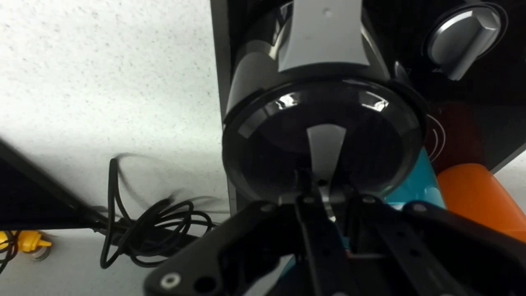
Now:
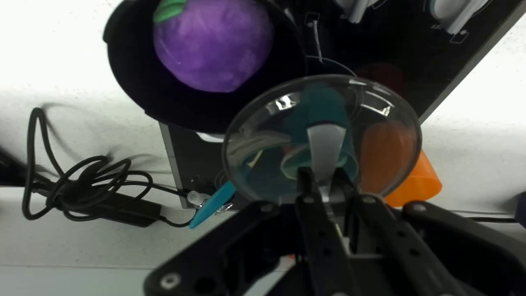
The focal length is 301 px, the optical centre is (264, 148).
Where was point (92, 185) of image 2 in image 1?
[155, 225]
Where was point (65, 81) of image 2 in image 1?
[142, 134]
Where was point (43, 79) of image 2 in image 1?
[122, 133]
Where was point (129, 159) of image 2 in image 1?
[189, 201]
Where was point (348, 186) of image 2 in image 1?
on the gripper
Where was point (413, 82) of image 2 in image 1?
[502, 126]
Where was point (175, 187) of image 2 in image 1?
hidden
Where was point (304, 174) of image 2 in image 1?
on the gripper
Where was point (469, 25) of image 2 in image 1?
out of view
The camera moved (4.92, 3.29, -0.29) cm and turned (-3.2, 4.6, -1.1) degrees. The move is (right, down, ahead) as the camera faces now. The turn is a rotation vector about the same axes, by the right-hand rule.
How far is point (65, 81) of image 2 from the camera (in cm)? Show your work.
Match in image 1: (142, 134)
Lens distortion: small
Corrected for the turn = (142, 134) rotated by (3.2, -4.6, 1.1) degrees = (113, 114)
Parallax in x = 113 − 65 = 48 px
Pixels from centre = 113 − 264 = -151 px
Depth = (focal length × move right − pixels from centre × move ahead) / parallax = (301 × 4.92 − (-151) × (-0.29)) / 48 = (1480.92 − 43.79) / 48 = 1437.13 / 48 = 29.9 cm
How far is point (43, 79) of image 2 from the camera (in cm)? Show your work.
Match in image 1: (122, 133)
Lens distortion: small
Corrected for the turn = (122, 133) rotated by (3.2, -4.6, 1.1) degrees = (91, 112)
Parallax in x = 91 − 43 = 48 px
Pixels from centre = 91 − 264 = -173 px
Depth = (focal length × move right − pixels from centre × move ahead) / parallax = (301 × 4.92 − (-173) × (-0.29)) / 48 = (1480.92 − 50.17) / 48 = 1430.75 / 48 = 29.8 cm
